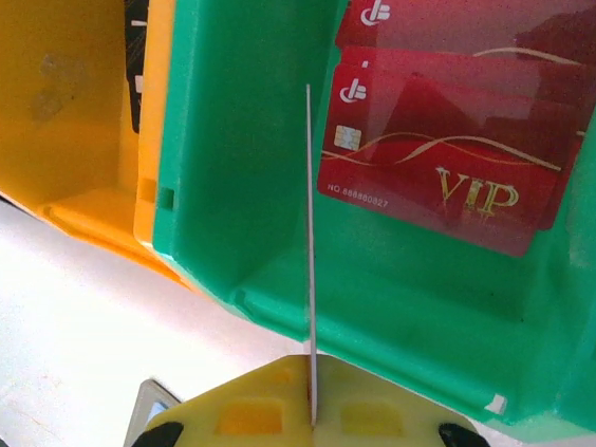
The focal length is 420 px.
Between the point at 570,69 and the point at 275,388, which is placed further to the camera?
the point at 570,69

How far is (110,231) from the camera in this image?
0.191 metres

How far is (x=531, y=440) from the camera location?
117mm

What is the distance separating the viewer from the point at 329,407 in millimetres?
67

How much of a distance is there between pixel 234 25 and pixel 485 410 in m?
0.135

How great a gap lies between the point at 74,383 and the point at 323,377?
29.9cm

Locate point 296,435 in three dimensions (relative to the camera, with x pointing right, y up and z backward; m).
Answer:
(0.000, -0.031, -0.060)

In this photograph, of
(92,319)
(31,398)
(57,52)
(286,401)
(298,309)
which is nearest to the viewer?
(286,401)

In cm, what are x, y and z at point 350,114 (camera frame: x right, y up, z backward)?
(2.0, 4.2, -15.9)

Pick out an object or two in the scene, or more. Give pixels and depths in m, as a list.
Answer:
- green bin [256,133]: 0.139 m

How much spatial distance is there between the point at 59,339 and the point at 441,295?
0.920 feet

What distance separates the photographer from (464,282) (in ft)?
0.515

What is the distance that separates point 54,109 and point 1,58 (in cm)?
2.9

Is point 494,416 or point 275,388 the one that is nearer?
point 275,388

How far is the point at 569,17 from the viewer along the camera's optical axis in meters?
0.122

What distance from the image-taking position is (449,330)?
0.142 meters

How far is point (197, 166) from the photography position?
4.75 inches

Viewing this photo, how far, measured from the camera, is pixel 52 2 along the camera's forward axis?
18.6 centimetres
